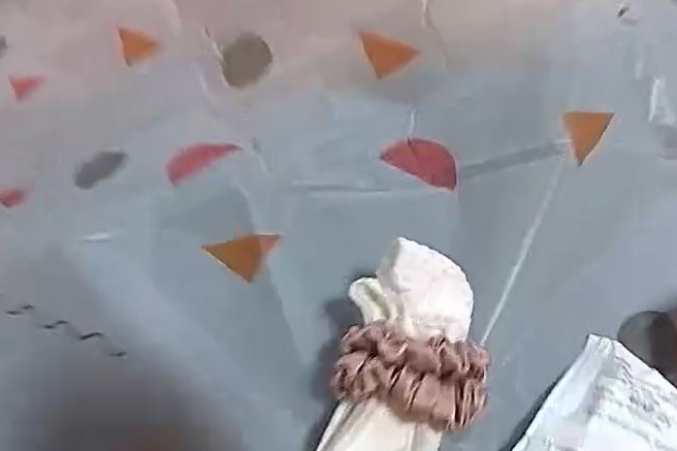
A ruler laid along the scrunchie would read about 5.4 centimeters.
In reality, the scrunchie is 2.9 centimeters wide.
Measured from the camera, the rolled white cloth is 21.8 centimeters away.
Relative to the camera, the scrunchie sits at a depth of 21.6 centimeters.
